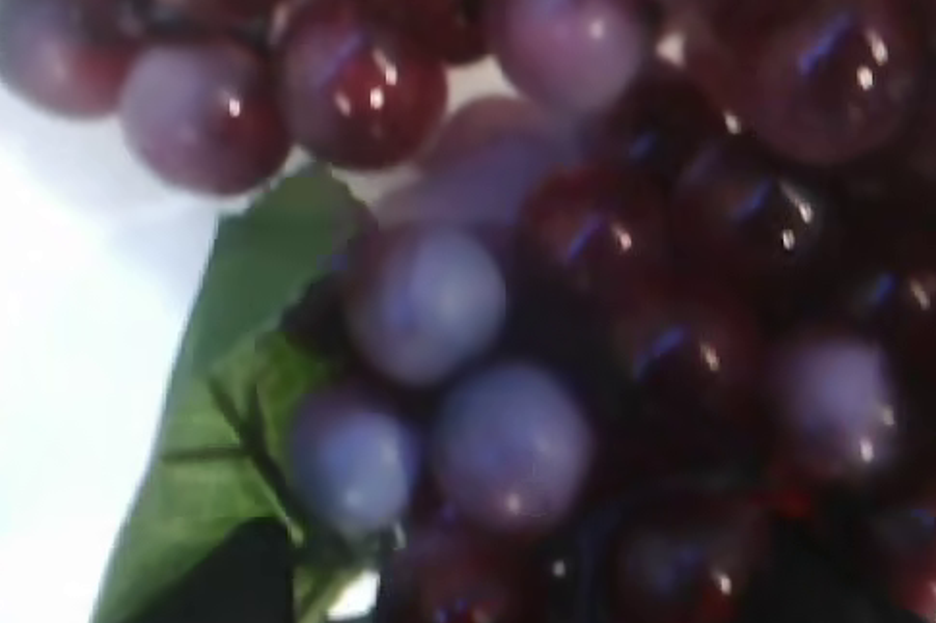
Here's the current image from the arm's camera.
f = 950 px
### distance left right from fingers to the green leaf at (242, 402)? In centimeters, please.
Should be 3.2 centimetres left.

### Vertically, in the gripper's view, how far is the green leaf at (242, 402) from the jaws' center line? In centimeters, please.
2.7 centimetres up relative to the gripper axis.

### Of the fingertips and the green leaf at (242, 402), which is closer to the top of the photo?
The green leaf at (242, 402) is closer to the top edge than the fingertips.

